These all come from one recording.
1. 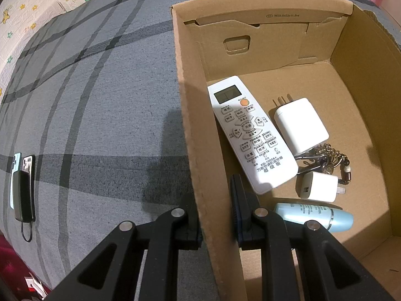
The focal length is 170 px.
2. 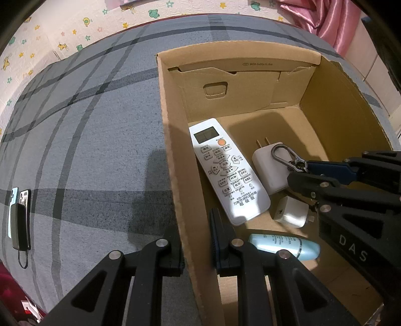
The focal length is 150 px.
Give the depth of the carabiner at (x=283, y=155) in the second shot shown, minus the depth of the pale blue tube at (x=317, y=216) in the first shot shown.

0.033 m

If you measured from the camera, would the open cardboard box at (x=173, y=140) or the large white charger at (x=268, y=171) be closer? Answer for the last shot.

the open cardboard box

